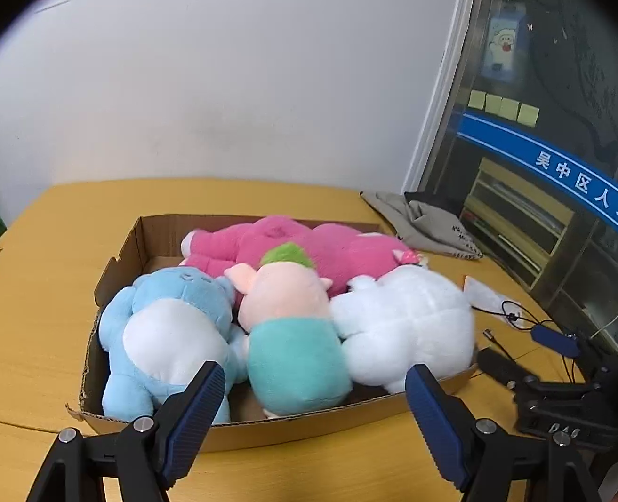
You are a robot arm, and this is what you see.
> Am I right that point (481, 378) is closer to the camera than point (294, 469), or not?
No
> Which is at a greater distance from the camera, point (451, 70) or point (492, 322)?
Point (451, 70) is the farther one.
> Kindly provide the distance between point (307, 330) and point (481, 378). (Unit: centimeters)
Somewhere around 32.9 cm.
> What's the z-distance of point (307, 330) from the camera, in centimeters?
The depth is 25.0 cm.
